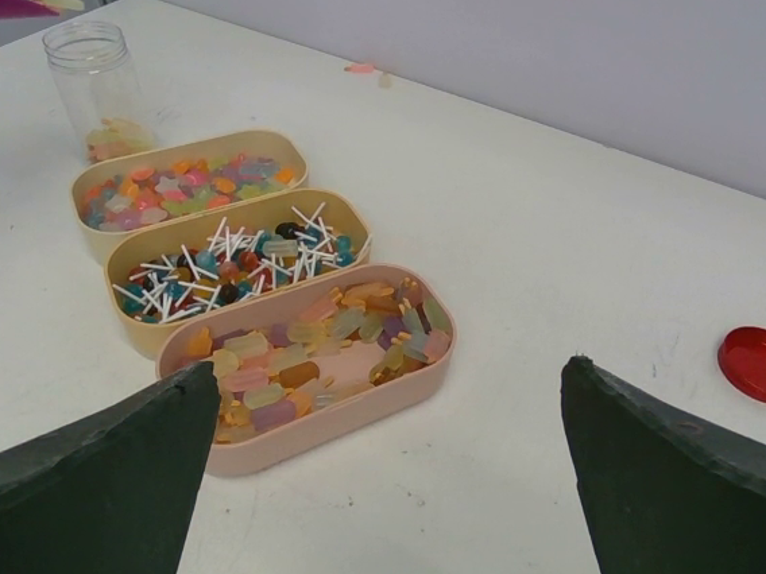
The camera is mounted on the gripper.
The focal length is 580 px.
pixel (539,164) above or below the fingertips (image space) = above
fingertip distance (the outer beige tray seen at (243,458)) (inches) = 9
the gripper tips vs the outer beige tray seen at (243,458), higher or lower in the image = higher
